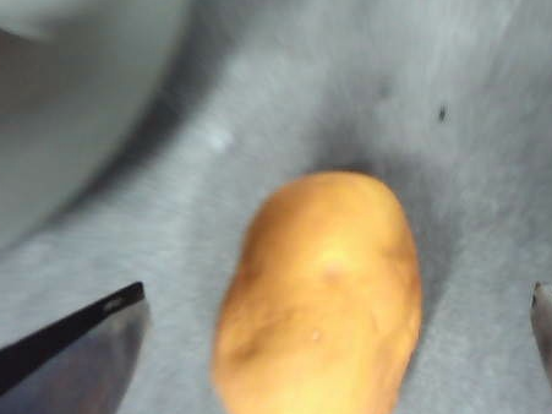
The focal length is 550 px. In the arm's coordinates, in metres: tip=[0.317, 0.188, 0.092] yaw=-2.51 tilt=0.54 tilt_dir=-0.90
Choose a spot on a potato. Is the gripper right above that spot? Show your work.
Potato: pixel (322, 309)
Where the gripper would land: (342, 296)
Offset right in the image: about -0.005 m
Offset up in the image: about -0.004 m
Image right, in the arm's axes = (cos(yaw), sin(yaw)) = (cos(-2.51), sin(-2.51)) = (-0.807, -0.590)
Image up, in the arm's axes = (-sin(yaw), cos(yaw)) = (0.590, -0.807)
Move = offset right * image right + offset up * image up = -0.005 * (-0.807, -0.590) + (-0.004) * (0.590, -0.807) = (0.002, 0.006) m
Target = tip + move = (0.317, 0.188) + (0.002, 0.006) = (0.319, 0.194) m
Length of the move = sqrt(0.002^2 + 0.006^2) = 0.006 m
Lined up (within 0.02 m)? 0.006 < 0.02, so yes
